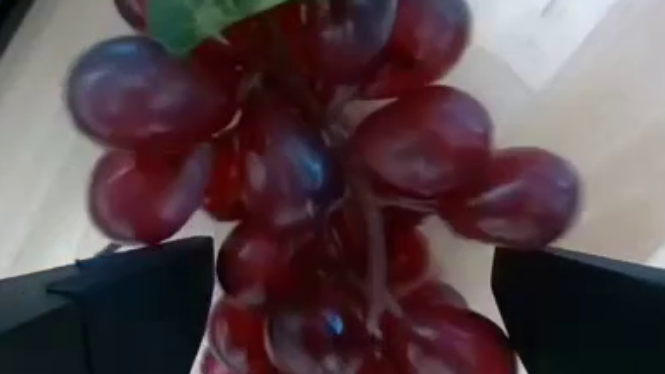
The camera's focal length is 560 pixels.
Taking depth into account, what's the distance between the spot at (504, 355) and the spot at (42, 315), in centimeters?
approx. 7.7cm
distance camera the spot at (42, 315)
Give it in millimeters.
approx. 52mm
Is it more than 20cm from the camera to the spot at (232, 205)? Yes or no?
no
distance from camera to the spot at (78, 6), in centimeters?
approx. 11.2cm
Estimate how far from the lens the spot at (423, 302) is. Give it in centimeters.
approx. 10.5cm
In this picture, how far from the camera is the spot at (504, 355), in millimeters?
approx. 100mm
